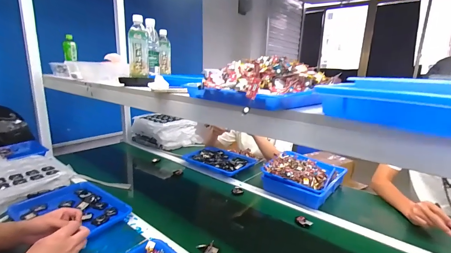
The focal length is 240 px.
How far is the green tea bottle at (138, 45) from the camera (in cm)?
81.0
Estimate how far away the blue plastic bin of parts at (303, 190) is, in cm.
104.9
